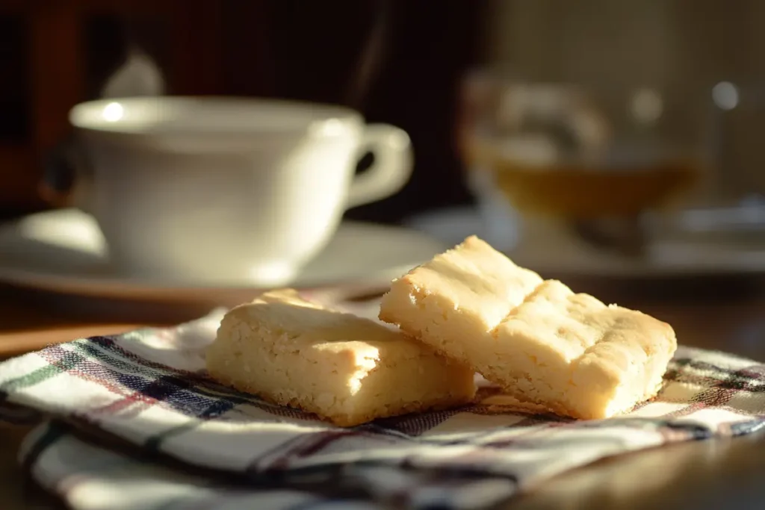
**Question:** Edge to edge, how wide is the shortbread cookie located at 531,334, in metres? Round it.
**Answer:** 0.03 m

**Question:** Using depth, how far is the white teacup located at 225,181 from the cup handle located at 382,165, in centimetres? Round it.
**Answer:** 8 cm

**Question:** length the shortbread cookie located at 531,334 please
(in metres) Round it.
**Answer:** 0.07 m

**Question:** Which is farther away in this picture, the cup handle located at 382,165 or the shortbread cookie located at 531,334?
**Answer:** the cup handle

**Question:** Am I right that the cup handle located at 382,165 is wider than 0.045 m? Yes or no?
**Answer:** no

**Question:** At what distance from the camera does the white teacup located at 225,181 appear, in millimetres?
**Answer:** 499 mm

